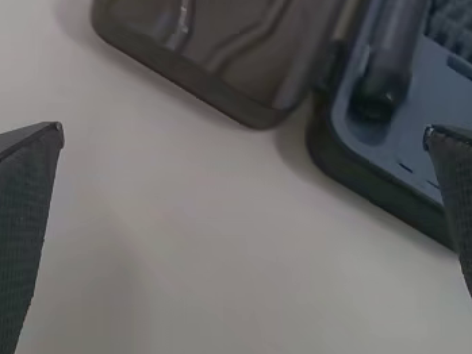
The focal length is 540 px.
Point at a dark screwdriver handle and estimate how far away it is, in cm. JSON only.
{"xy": [380, 91], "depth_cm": 18.5}
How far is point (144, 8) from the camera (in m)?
0.186
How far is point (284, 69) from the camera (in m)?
0.192
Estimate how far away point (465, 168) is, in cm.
8.8
